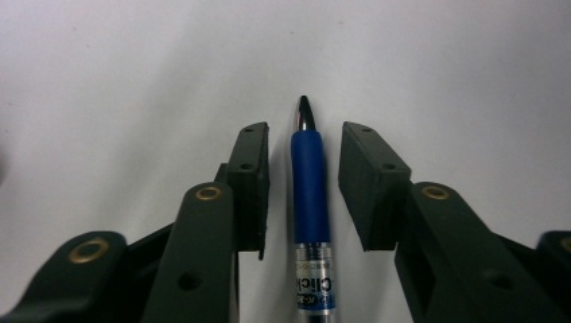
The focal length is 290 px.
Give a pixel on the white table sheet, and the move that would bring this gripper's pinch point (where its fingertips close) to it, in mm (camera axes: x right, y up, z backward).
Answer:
[135,74], offset (-67, 31, -13)

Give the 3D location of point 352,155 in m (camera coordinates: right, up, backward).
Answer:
(0.020, 0.002, -0.087)

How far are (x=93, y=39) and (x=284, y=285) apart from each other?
12.9 centimetres

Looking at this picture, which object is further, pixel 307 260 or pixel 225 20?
pixel 225 20

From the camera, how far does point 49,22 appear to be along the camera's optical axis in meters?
0.130

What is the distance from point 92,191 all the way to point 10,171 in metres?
0.033

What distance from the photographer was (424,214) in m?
0.060

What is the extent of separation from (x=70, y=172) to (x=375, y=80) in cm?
12.4

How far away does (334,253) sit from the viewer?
3.93 inches

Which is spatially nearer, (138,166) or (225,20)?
(138,166)

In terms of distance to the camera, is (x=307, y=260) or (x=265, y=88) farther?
(x=265, y=88)

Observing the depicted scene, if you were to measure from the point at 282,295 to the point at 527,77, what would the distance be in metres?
0.132

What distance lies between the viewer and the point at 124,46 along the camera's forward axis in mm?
125

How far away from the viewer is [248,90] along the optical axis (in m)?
0.118

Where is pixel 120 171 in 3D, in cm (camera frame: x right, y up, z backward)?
(-6.1, -0.4, -10.8)

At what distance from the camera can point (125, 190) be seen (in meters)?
0.106

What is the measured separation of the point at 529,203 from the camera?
0.105 m

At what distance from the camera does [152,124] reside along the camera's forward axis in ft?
0.373

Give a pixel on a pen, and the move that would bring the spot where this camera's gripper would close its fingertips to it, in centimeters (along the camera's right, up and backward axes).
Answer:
(310, 195), offset (0.4, -1.6, 1.1)
